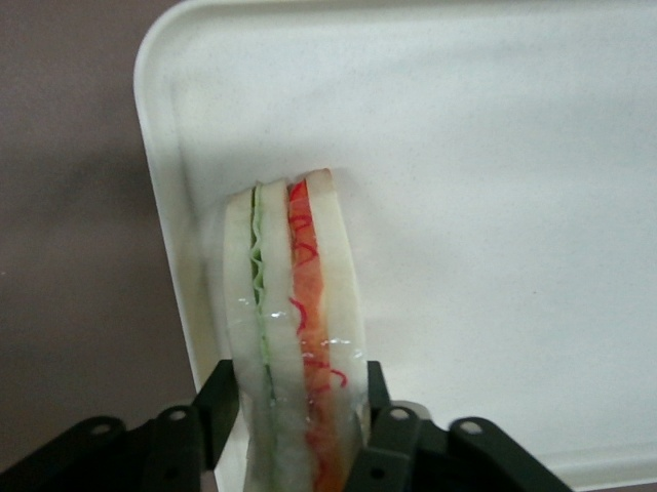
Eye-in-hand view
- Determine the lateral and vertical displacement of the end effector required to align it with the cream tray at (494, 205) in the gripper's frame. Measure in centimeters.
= right by 8.9, then up by 6.9
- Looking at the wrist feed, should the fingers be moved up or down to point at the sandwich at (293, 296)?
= up
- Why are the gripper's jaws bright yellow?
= The gripper's jaws are actually black, not bright yellow.
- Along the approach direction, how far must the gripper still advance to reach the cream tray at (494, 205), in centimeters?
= 3.4
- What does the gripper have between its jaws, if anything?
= It has a sandwich in clear wrapping between its jaws.
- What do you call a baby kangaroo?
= A joey
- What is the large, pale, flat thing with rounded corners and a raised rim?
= It's a white tray.
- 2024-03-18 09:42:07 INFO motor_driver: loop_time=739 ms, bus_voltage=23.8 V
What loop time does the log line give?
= The log line gives a loop time of 739 ms.
